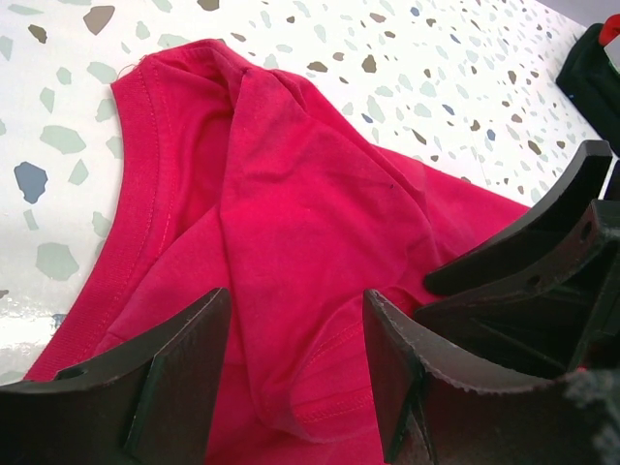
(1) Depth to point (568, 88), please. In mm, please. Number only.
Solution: 498
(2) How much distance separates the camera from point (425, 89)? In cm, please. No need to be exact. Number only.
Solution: 36
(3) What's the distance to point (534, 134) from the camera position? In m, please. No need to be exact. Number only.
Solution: 0.42
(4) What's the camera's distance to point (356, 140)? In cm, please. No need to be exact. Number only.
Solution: 24
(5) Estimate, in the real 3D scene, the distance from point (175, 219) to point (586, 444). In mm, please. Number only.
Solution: 188
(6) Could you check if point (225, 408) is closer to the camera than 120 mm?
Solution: Nope
